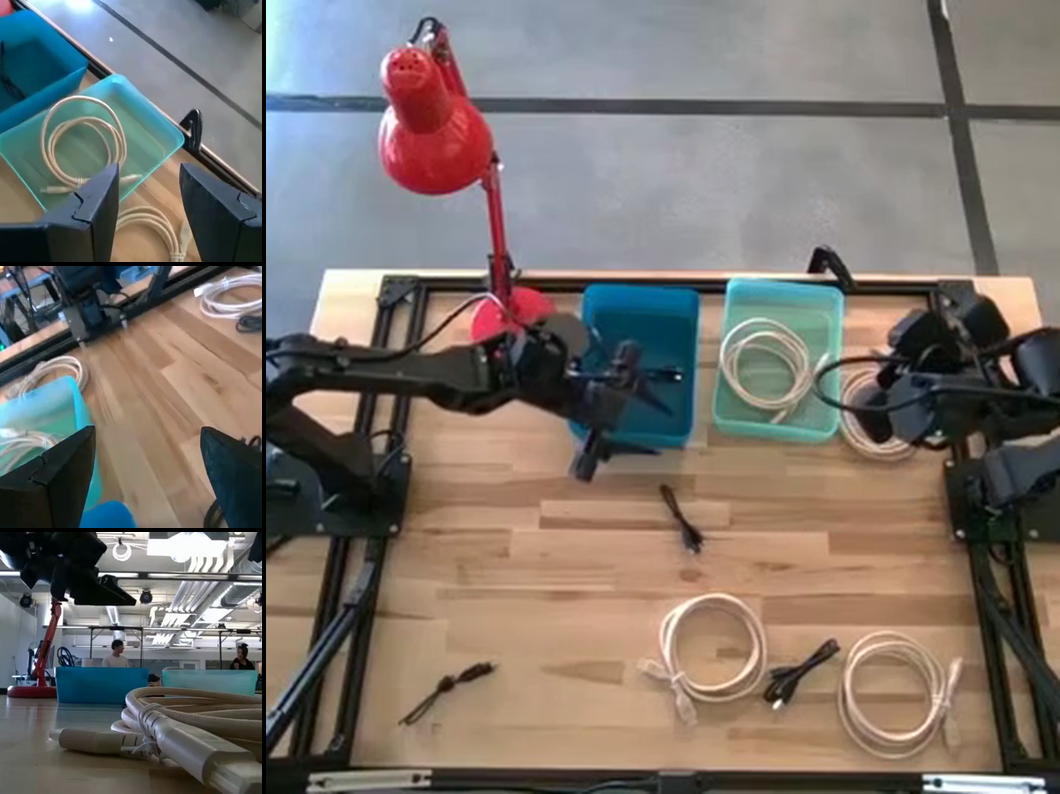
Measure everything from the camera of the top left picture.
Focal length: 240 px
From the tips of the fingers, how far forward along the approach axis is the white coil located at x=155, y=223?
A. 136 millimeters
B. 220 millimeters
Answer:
B. 220 millimeters
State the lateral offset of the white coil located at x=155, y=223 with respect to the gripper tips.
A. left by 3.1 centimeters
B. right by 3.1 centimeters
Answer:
B. right by 3.1 centimeters
